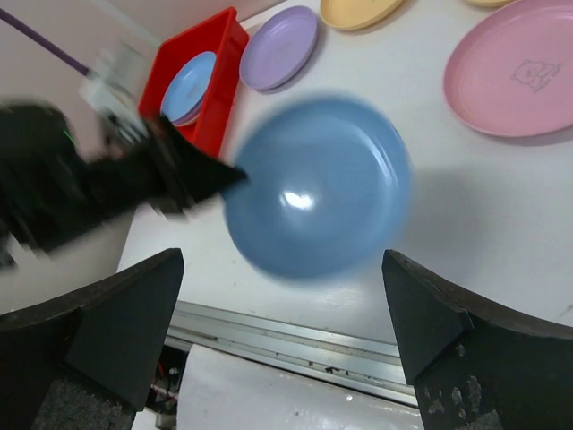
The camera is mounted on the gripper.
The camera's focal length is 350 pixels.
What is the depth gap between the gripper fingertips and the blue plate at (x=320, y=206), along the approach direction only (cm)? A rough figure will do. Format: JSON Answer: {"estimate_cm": 15}
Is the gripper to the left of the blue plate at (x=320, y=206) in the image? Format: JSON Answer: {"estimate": true}
